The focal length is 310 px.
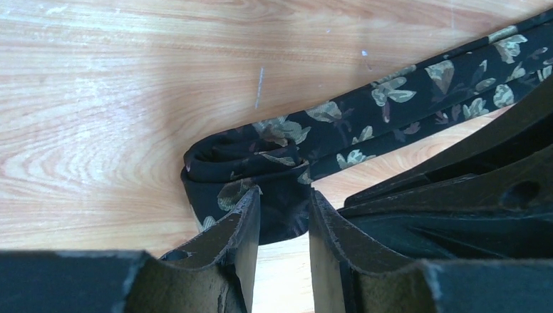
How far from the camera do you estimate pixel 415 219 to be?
0.344 feet

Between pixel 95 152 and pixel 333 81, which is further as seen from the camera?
pixel 333 81

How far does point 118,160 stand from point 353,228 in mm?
127

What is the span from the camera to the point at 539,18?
0.732 feet

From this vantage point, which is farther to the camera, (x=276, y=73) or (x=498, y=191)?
(x=276, y=73)

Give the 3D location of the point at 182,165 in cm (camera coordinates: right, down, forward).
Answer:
(-5.2, 0.5, 17.4)

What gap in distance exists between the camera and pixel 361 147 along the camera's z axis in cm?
19.8

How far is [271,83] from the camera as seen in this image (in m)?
0.18

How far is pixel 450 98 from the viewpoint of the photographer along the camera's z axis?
204 millimetres

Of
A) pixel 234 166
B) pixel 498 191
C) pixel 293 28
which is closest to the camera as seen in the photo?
pixel 498 191

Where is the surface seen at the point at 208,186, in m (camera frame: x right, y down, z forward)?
(-0.032, 0.014, 0.147)

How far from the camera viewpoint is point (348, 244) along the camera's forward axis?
8.3cm

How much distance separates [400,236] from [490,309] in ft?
0.30

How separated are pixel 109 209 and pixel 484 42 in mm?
265

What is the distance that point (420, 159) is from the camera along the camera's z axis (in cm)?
23.1

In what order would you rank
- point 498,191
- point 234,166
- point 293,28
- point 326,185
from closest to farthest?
point 498,191
point 234,166
point 293,28
point 326,185

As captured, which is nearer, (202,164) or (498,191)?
(498,191)

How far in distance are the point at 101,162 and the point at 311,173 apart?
0.12 metres

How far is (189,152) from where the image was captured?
16.2cm

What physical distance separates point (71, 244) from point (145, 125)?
0.246 ft

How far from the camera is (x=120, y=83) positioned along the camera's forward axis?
15.3 centimetres

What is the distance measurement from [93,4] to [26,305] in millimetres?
150

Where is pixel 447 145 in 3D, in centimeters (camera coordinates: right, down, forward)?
(13.5, -0.9, 23.6)
